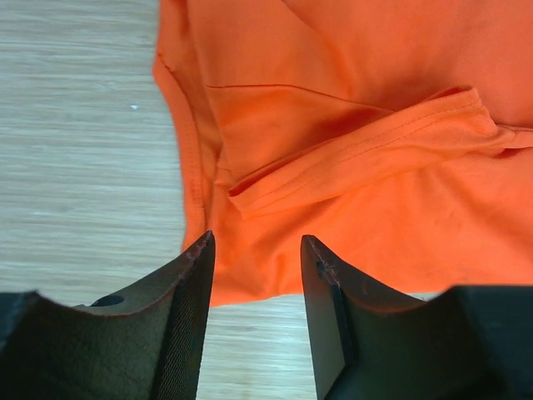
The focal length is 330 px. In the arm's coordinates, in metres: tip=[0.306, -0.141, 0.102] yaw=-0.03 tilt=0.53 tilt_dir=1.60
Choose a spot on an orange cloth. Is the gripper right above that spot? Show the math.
Orange cloth: at (334, 121)
Spot straight below the gripper: (264, 194)
Offset right in the picture ≈ 0.043 m
Offset up in the picture ≈ 0.046 m
Picture right, in the arm's axes = (cos(yaw), sin(yaw)) = (cos(-0.03), sin(-0.03)) = (1.000, -0.030)
Picture up, in the arm's axes = (-sin(yaw), cos(yaw)) = (0.030, 1.000)
Move = offset right × picture right + offset up × picture up = 0.043 × (1.000, -0.030) + 0.046 × (0.030, 1.000) = (0.044, 0.045) m
Goal = tip + move = (0.306, -0.141) + (0.044, 0.045) = (0.350, -0.096) m
Distance to move = √(0.044² + 0.045²) = 0.063 m
Lined up (within 0.02 m)? 0.063 ≥ 0.02, so no
